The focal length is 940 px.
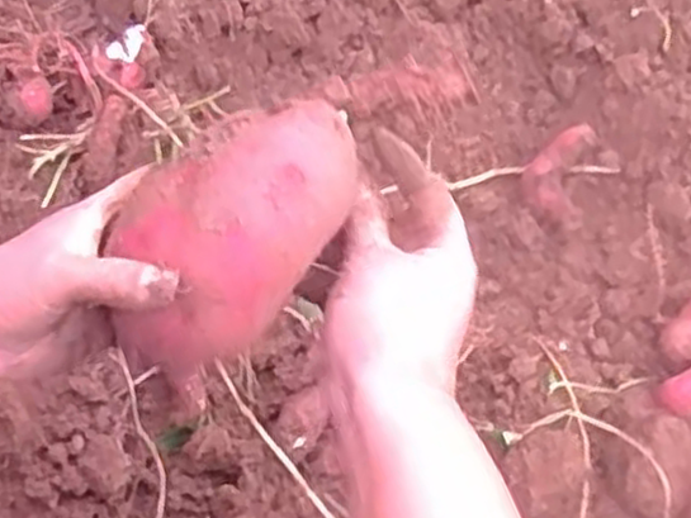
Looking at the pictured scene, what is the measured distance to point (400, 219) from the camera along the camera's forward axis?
0.453 m

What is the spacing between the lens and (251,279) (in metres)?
0.373

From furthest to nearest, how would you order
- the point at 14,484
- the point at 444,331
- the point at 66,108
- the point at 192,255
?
1. the point at 66,108
2. the point at 14,484
3. the point at 444,331
4. the point at 192,255

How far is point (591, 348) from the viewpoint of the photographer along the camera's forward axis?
91.2 cm

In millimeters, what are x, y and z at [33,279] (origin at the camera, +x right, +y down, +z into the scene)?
(-126, 8, 368)

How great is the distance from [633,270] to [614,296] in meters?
0.041

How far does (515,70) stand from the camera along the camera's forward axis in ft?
3.590

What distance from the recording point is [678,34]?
106.3 cm

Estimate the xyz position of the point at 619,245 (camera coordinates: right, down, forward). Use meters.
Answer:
(0.274, -0.015, 0.997)

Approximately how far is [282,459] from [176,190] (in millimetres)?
523

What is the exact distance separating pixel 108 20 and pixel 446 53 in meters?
0.385

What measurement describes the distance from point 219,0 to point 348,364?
0.708 metres

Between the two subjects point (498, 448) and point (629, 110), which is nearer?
point (498, 448)

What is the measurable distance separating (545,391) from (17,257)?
592 millimetres

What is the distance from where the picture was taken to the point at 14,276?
0.373 metres

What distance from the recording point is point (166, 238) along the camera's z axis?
36.2 centimetres

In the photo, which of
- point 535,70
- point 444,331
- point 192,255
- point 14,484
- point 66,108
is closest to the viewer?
point 192,255

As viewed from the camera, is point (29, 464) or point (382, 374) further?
point (29, 464)

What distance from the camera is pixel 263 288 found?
378 millimetres

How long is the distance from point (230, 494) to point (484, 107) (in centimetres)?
51.8

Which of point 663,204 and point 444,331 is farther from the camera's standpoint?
point 663,204

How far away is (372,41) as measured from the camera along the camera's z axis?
3.523 ft

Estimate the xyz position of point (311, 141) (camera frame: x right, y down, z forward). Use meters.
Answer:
(-0.014, -0.048, 0.379)
